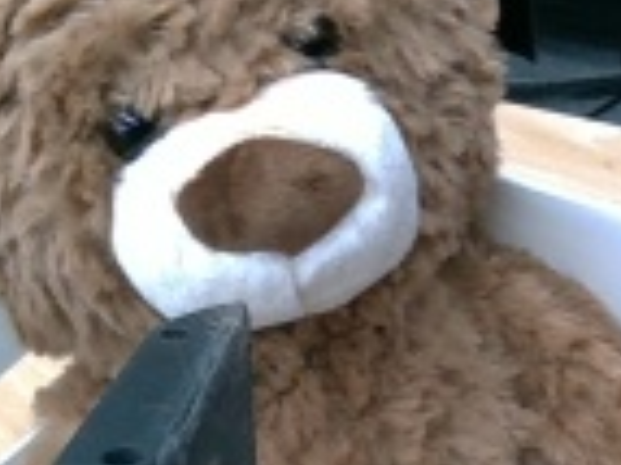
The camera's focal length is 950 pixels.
1. Am I right that point (x=249, y=236) is closer to the camera than point (x=588, y=454), or not? (Y/N)
Y
2. Checking: how far is the bear at (x=349, y=219) from my camera right now (inches)? No need to be exact. Number only.
7
3. From point (x=458, y=176), how far is point (x=588, y=454) (inches)? No need to be exact. Number only.
3
4. Less than 4 inches between the lens and point (x=97, y=258)? (Y/N)
N
5. Guess how far point (x=458, y=176) is from the lens. Use inches. No need to be exact. Number only.
8
6. Which is further into the scene, point (x=466, y=184) or point (x=171, y=149)?
point (x=466, y=184)
